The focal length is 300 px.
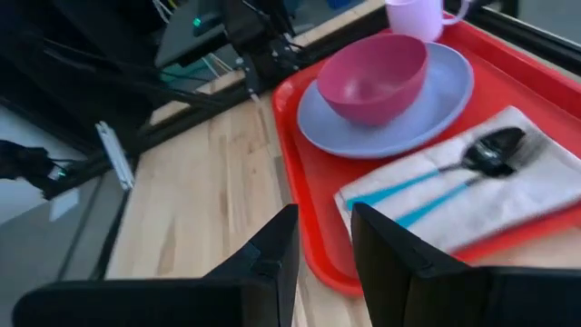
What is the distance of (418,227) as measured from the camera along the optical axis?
309mm

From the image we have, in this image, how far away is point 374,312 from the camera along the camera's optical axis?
81 millimetres

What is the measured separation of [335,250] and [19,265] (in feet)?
8.304

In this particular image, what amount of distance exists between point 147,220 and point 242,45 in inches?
14.62

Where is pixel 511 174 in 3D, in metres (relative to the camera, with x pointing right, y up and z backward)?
(0.224, -0.012, -0.305)

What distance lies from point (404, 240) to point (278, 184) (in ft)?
1.234

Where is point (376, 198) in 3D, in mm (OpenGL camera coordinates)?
(93, -41, -346)

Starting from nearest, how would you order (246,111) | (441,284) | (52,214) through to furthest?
1. (441,284)
2. (246,111)
3. (52,214)

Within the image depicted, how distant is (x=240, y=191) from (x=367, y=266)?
40.0 centimetres

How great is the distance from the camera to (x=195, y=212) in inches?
18.86

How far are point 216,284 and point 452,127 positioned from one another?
16.10 inches

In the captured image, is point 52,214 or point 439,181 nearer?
point 439,181

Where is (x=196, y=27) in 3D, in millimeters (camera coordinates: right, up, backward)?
(-305, 413, -892)

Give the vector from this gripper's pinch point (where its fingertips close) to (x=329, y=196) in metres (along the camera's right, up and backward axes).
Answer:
(0.032, -0.025, -0.280)

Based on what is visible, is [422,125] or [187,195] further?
[187,195]

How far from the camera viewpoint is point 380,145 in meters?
0.392

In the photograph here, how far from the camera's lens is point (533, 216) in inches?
10.63

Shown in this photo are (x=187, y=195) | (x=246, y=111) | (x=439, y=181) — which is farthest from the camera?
(x=246, y=111)

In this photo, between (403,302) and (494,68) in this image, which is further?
(494,68)

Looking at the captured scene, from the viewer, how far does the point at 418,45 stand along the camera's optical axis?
388 mm

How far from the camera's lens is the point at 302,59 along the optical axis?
2.058 feet

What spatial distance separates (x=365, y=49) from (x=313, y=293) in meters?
0.354

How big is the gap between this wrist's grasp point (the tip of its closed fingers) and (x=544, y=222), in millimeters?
259

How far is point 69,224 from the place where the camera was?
2.020 m

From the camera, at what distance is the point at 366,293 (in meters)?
0.087

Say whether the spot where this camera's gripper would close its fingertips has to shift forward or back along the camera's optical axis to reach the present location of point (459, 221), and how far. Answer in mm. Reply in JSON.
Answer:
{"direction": "forward", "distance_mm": 187}

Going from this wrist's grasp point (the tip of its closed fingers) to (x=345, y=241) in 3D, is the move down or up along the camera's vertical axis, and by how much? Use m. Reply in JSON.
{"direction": "down", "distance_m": 0.071}
